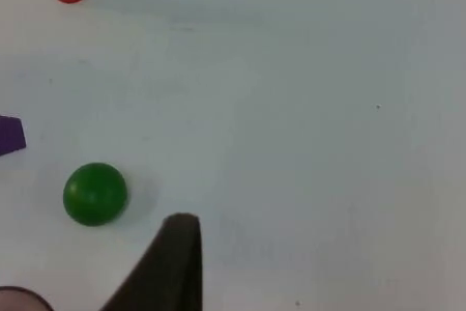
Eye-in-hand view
Q1. Confirm or deny: the green ball is wider than 4 inches.
[a] Yes [b] No
A1. [b]

